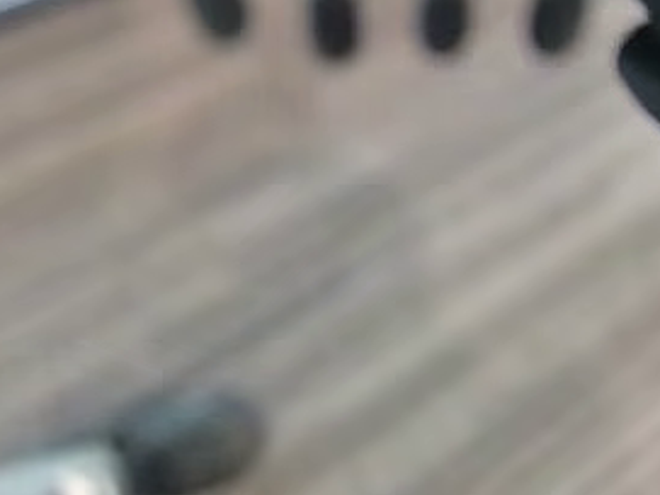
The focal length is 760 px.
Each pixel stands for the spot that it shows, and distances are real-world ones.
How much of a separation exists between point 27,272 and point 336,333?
244mm

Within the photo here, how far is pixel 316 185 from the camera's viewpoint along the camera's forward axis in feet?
2.215

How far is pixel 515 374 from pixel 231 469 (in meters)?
0.236

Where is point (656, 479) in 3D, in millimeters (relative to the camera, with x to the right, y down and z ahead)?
(272, 193, 625)

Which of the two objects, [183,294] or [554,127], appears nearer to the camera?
[183,294]

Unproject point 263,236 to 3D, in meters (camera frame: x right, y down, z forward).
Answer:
(-0.055, -0.010, 0.654)

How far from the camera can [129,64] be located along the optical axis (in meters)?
0.683

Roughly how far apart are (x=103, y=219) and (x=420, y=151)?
28.2 cm

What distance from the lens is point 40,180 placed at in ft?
2.117

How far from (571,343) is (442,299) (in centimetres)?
11.7

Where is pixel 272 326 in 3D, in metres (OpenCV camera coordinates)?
(-0.045, 0.063, 0.629)

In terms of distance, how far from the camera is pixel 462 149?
2.320 ft

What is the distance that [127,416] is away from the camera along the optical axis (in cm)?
59.4

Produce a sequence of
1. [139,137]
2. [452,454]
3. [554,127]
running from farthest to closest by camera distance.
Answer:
[554,127] > [139,137] > [452,454]

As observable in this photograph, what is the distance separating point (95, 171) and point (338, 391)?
272 mm

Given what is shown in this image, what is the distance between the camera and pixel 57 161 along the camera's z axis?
2.138 feet

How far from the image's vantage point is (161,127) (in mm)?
671

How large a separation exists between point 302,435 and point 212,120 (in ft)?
0.923

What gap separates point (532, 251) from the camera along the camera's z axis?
68.1 cm

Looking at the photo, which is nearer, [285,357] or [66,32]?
[285,357]

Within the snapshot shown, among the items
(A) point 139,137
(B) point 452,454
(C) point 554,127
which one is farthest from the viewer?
(C) point 554,127

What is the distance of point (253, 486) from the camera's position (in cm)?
58.7
